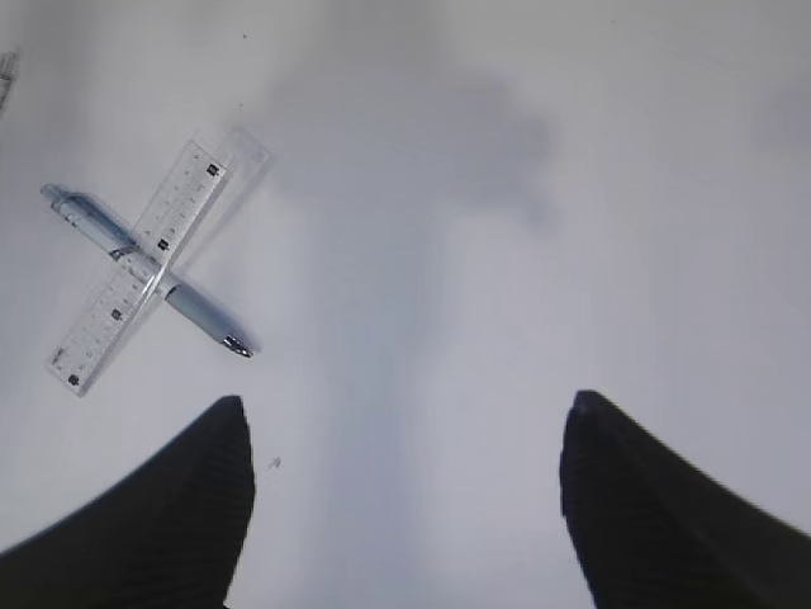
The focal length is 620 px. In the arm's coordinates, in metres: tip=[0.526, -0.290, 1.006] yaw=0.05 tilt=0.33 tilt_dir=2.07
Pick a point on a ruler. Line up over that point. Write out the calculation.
Ruler: pixel (195, 180)
Spot straight below the gripper: (452, 277)
Gap right in the image: about -0.133 m
Gap up in the image: about 0.050 m
Image right, in the arm's axes = (cos(yaw), sin(yaw)) = (cos(0.05), sin(0.05)) = (0.999, 0.050)
Image up, in the arm's axes = (-sin(yaw), cos(yaw)) = (-0.050, 0.999)
Move = gap right * image right + gap up * image up = -0.133 * (0.999, 0.050) + 0.050 * (-0.050, 0.999) = (-0.135, 0.043) m
Target = tip + move = (0.526, -0.290) + (-0.135, 0.043) = (0.391, -0.247) m
Distance to move = sqrt((-0.135)^2 + 0.043^2) = 0.142 m
Lined up before moving (within 0.02 m)? 0.142 >= 0.02, so no
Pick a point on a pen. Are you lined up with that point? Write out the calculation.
Pen: pixel (77, 208)
Spot straight below the gripper: (452, 277)
Gap right in the image: about -0.207 m
Gap up in the image: about 0.034 m
Image right, in the arm's axes = (cos(yaw), sin(yaw)) = (cos(0.05), sin(0.05)) = (0.999, 0.050)
Image up, in the arm's axes = (-sin(yaw), cos(yaw)) = (-0.050, 0.999)
Move = gap right * image right + gap up * image up = -0.207 * (0.999, 0.050) + 0.034 * (-0.050, 0.999) = (-0.208, 0.024) m
Target = tip + move = (0.526, -0.290) + (-0.208, 0.024) = (0.318, -0.266) m
Distance to move = sqrt((-0.208)^2 + 0.024^2) = 0.209 m
Lined up (within 0.02 m)? 0.209 >= 0.02, so no
